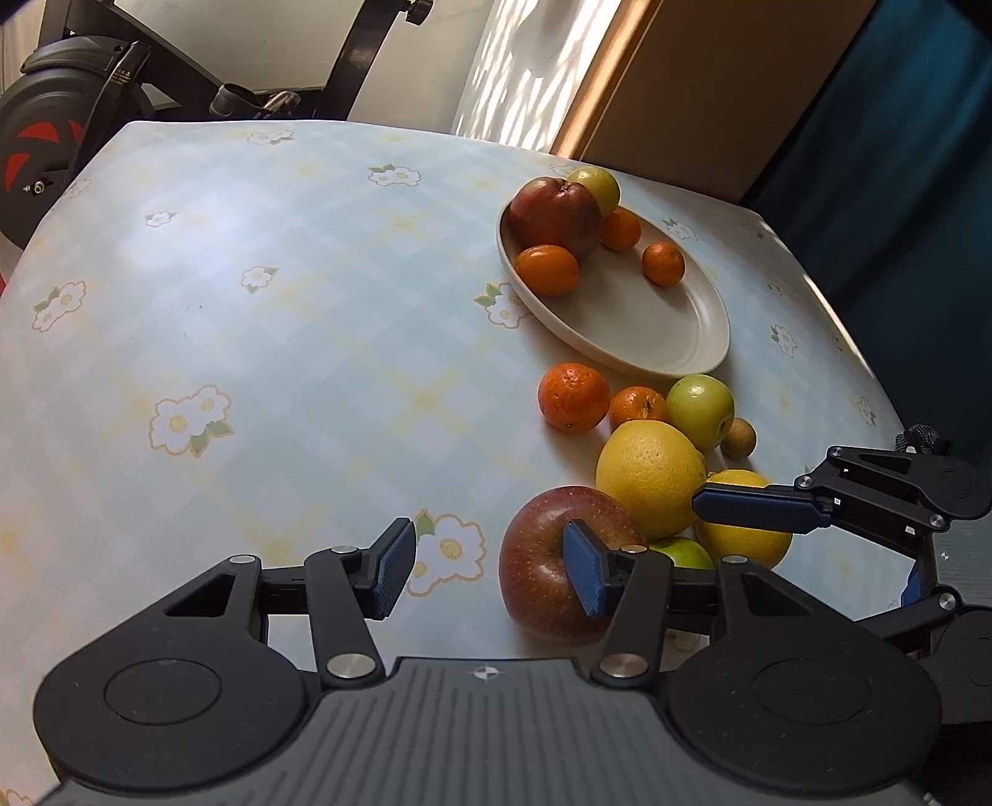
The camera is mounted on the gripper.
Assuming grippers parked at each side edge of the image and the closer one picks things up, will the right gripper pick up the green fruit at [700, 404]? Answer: yes
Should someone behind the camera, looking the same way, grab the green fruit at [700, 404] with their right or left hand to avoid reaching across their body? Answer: right
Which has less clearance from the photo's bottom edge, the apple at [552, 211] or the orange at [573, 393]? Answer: the orange
